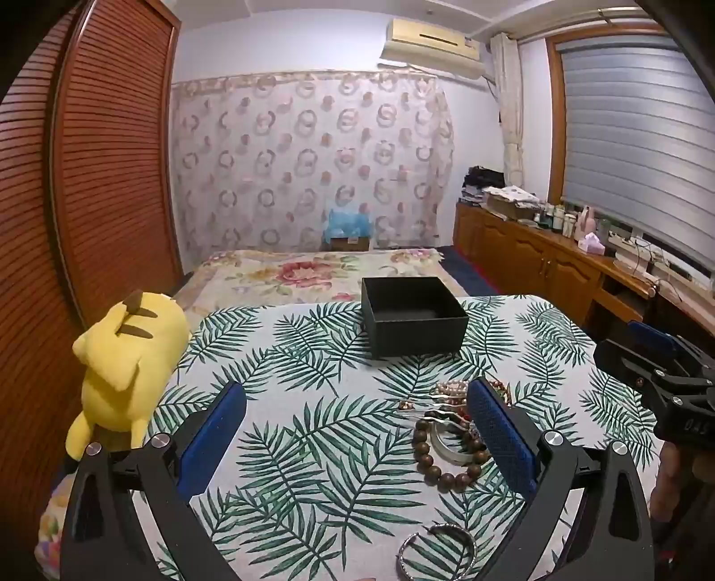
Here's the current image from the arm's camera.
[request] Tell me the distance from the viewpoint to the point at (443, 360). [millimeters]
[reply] 347 mm.
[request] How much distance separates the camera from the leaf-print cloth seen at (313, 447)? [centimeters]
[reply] 23.4 cm.
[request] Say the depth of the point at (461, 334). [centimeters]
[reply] 34.7 cm.
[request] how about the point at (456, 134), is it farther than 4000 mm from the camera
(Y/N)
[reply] N.
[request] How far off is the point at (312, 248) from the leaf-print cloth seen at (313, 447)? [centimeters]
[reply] 210.2 cm.
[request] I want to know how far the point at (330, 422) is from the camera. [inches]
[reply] 10.3 in.
